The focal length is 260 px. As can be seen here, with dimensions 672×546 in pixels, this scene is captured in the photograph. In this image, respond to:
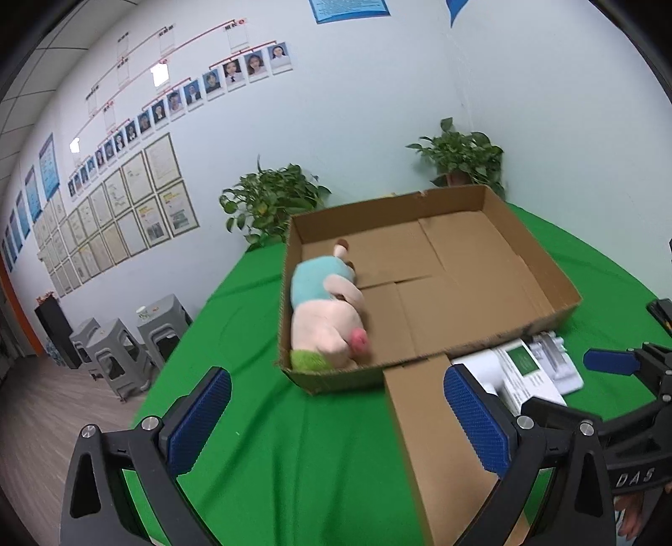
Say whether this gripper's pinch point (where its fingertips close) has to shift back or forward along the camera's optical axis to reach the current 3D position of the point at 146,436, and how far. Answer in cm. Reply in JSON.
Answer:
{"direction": "back", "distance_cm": 7.0}

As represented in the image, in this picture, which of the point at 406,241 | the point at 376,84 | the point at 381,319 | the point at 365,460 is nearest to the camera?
the point at 365,460

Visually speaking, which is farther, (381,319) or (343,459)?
(381,319)

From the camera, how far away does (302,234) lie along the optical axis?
664 mm

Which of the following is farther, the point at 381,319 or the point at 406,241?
the point at 406,241

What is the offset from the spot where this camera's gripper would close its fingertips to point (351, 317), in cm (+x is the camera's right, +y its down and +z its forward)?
(2.3, 0.9, 27.0)

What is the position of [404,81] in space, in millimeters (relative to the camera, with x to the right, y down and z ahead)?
(397, -1223, 1129)

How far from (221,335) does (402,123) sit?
58.12 inches

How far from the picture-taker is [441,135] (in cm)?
131.7

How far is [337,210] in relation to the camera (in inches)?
24.87

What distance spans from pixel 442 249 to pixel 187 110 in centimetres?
174.5

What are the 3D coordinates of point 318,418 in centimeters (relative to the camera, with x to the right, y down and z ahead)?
(-2.7, 19.2, 35.0)

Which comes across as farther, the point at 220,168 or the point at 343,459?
the point at 220,168

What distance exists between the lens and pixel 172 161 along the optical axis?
1.352 metres

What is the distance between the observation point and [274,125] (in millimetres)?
1291

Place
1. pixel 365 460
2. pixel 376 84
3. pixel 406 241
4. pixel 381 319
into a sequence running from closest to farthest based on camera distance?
pixel 365 460
pixel 381 319
pixel 406 241
pixel 376 84

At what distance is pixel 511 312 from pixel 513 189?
3.508ft

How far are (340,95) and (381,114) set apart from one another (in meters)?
0.266

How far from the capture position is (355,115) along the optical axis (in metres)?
1.269

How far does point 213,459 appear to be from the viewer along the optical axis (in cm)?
29.3

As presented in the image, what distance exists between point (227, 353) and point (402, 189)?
1439 millimetres

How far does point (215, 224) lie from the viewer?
1.607m

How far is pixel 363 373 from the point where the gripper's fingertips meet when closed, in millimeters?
229

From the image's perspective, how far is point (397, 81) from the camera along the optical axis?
1133mm

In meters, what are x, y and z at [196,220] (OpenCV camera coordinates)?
(-0.985, -0.482, 1.581)

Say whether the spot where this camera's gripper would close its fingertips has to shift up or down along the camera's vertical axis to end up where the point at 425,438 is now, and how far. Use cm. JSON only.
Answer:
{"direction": "down", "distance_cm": 12.7}

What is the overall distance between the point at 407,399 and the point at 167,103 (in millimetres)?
2034
